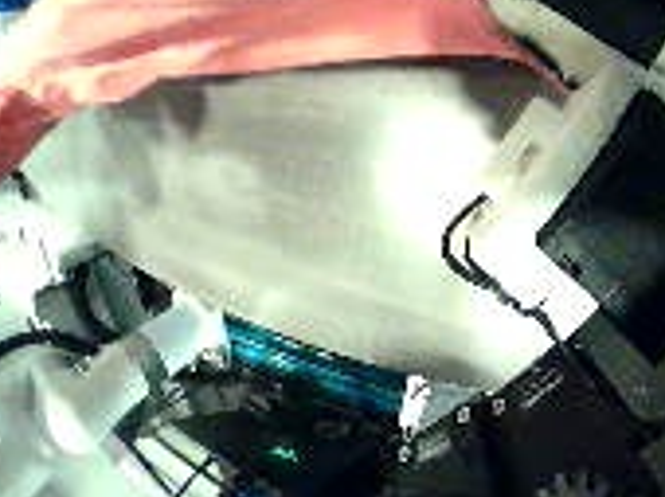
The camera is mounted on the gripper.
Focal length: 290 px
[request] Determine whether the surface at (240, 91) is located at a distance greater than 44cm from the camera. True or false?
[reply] False.
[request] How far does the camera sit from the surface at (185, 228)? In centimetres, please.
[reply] 32.1cm.
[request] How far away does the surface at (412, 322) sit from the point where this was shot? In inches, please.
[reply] 9.2in.
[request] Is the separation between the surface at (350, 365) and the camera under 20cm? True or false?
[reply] False.
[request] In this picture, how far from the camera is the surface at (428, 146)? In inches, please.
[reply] 7.2in.
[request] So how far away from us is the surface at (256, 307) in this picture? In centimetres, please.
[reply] 31.1cm.
